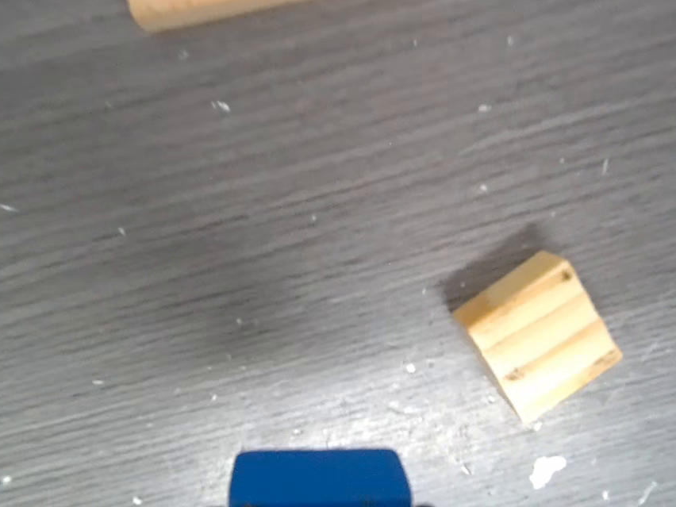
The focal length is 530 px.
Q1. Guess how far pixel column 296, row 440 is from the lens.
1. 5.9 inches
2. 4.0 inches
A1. 1

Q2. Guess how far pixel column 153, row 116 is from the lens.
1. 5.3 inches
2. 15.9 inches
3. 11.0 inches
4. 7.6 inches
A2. 1

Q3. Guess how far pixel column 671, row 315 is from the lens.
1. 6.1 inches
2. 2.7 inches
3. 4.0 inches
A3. 1

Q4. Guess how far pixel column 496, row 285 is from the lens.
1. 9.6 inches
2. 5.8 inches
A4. 2

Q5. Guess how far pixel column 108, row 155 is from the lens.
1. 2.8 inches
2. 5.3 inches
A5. 2

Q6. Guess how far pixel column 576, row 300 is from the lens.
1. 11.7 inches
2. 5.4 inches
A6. 2

